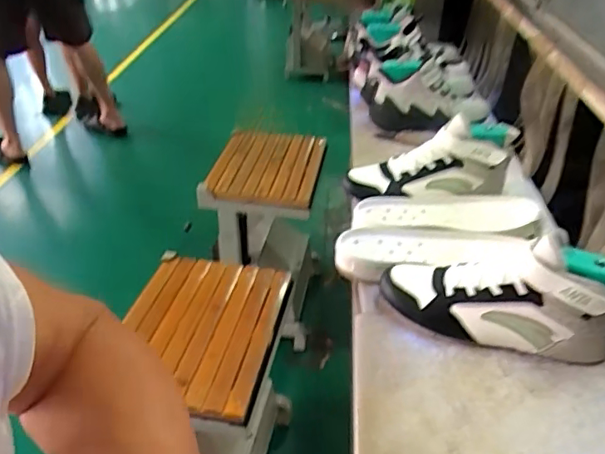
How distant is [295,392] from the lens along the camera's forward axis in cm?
152.3

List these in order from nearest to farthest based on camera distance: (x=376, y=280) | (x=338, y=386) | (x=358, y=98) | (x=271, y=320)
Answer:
(x=376, y=280) → (x=271, y=320) → (x=358, y=98) → (x=338, y=386)

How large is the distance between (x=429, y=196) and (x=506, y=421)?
39.7cm

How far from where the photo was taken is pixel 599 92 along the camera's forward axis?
73.7 cm

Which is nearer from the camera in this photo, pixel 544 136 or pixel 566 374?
pixel 566 374

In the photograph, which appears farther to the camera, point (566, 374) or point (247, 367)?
point (247, 367)

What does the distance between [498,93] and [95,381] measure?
1149mm

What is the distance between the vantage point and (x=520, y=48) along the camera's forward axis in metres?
1.092

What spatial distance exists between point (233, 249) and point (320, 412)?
55.2 centimetres

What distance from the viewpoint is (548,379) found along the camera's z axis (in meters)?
0.603

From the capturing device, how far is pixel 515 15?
3.726 feet

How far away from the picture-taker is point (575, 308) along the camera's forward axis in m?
0.582

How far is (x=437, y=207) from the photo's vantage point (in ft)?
2.820

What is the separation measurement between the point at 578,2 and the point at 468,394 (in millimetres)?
680

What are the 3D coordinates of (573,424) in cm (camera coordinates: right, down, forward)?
(27.2, 19.8, 55.7)

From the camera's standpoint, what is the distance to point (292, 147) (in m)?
1.620

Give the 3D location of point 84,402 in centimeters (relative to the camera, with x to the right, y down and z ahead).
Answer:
(-14.3, 11.5, 36.2)

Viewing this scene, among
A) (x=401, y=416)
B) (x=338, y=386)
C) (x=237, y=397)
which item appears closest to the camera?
(x=401, y=416)

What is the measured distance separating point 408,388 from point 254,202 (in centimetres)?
87.1

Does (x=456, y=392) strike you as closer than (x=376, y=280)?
Yes

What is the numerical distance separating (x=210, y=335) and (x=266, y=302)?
125 mm

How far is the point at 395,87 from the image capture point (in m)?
1.105

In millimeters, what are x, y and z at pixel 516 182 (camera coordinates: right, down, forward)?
(376, -78, 974)
